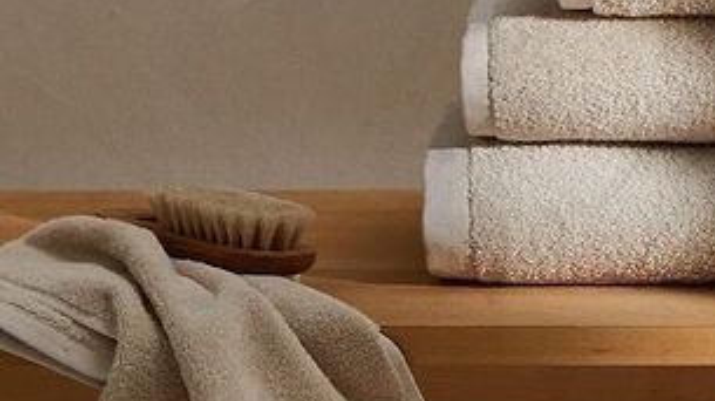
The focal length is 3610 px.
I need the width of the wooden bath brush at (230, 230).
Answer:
~0.05 m
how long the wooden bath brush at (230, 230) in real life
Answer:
~0.12 m
